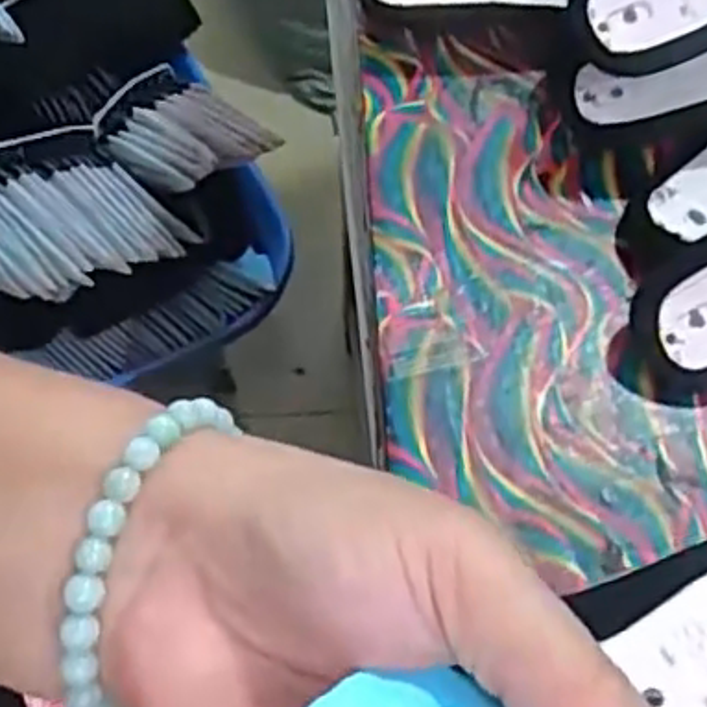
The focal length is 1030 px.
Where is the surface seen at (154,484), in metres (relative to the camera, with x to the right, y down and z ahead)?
(-0.040, 0.026, 0.211)

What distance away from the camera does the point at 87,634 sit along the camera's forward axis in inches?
8.07

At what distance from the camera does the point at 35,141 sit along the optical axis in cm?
93.3

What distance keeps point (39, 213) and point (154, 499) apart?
75.3cm

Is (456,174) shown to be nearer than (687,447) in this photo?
No

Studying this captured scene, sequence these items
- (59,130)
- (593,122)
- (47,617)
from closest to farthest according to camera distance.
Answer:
(47,617) < (593,122) < (59,130)

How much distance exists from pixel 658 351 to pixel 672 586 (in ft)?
0.50

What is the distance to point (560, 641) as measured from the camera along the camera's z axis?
183 mm

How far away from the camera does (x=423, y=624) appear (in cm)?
19.0

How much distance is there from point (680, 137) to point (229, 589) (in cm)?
28.9

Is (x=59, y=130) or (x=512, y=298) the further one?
(x=59, y=130)

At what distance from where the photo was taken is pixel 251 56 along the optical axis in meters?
1.35

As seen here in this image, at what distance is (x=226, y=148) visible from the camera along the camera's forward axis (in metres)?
0.92

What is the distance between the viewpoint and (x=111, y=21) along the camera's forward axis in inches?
44.41

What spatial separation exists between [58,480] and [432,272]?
199mm

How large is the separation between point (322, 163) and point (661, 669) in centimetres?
120.9

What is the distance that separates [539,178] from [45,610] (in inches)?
10.56

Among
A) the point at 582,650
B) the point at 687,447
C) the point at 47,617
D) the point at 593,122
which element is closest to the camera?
the point at 582,650

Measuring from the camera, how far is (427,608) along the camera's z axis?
0.624 ft

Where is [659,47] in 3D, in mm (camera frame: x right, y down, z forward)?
(116, -116, 379)

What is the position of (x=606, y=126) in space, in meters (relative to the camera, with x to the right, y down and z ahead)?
(0.100, -0.090, 0.400)

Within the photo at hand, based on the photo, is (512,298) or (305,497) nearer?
(305,497)

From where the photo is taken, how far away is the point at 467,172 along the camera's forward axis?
40.7cm
